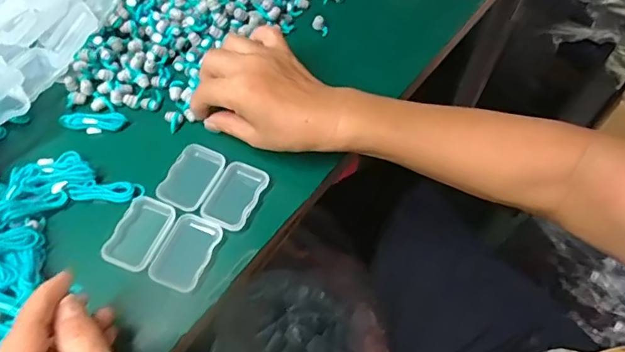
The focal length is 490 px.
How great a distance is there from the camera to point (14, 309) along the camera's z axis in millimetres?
337

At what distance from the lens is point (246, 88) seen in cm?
36.2

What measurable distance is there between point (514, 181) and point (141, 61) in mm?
339

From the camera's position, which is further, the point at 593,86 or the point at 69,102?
the point at 593,86

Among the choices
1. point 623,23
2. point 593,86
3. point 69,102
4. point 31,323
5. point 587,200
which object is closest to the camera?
point 31,323

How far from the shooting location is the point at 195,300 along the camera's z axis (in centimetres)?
36.0

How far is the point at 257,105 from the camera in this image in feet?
1.203

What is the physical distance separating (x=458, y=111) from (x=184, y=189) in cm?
22.3

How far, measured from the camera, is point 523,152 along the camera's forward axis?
1.187 feet

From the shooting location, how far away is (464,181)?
386mm

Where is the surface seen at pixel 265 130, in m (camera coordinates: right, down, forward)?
(-0.036, -0.035, 0.375)

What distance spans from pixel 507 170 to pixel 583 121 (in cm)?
63.8

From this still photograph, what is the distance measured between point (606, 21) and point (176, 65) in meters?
0.635

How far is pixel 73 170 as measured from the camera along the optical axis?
0.391 meters

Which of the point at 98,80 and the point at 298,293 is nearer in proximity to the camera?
the point at 98,80

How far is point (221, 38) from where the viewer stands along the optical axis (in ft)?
1.540

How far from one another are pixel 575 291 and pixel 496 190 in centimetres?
55.5

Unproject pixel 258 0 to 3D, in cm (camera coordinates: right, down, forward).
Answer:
(-5.3, -17.0, 48.0)

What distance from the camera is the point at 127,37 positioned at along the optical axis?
46.2cm

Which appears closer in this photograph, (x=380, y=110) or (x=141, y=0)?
(x=380, y=110)

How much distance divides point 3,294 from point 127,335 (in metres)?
0.089

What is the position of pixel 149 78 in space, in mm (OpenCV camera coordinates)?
(-150, -90, 456)

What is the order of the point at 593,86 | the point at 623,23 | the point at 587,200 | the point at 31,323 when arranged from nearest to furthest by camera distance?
the point at 31,323, the point at 587,200, the point at 623,23, the point at 593,86
